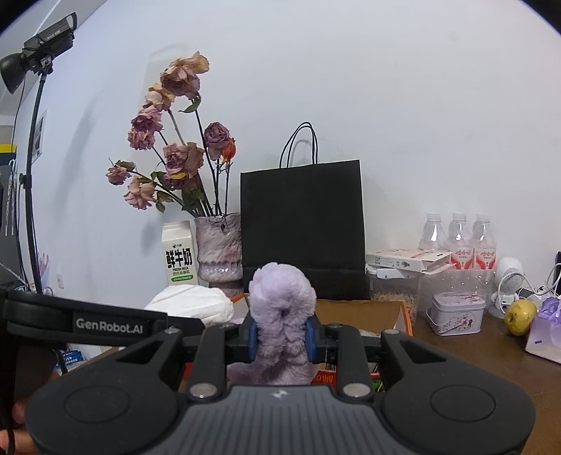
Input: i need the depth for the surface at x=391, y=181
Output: Roughly 52.3 cm.
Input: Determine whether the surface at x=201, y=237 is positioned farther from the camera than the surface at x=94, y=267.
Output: No.
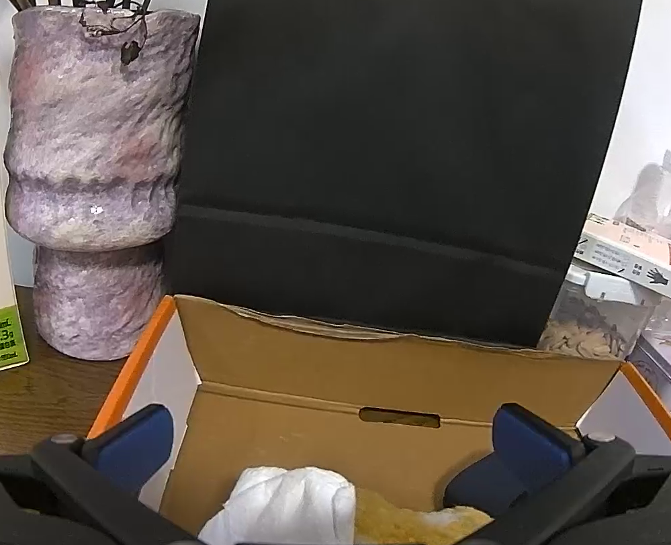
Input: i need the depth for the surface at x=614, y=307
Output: Roughly 34.3 cm.
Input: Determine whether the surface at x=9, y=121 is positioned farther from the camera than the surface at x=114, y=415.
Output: Yes.
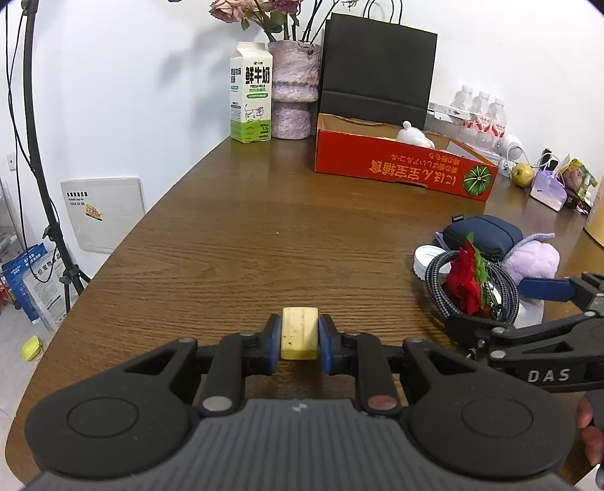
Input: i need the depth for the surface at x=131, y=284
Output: Roughly 20.3 cm.
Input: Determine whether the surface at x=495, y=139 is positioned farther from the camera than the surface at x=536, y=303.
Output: Yes.
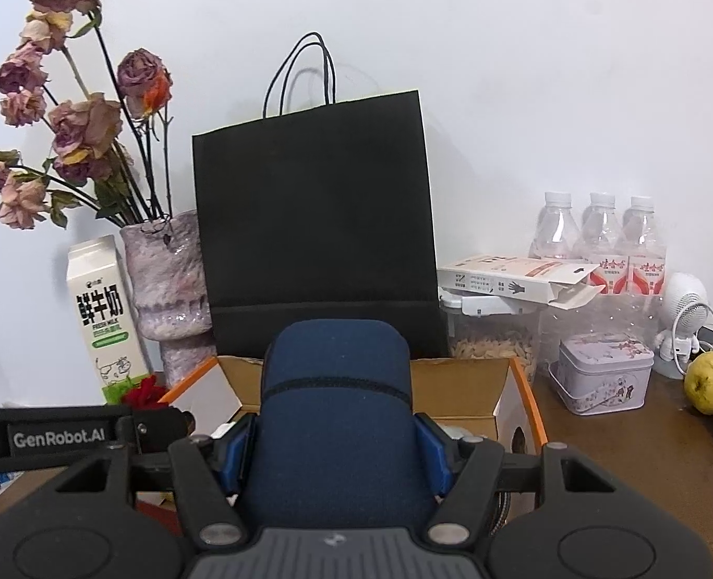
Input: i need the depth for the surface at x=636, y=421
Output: Roughly 31.5 cm.
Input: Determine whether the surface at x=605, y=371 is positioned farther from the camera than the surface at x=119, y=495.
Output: Yes.
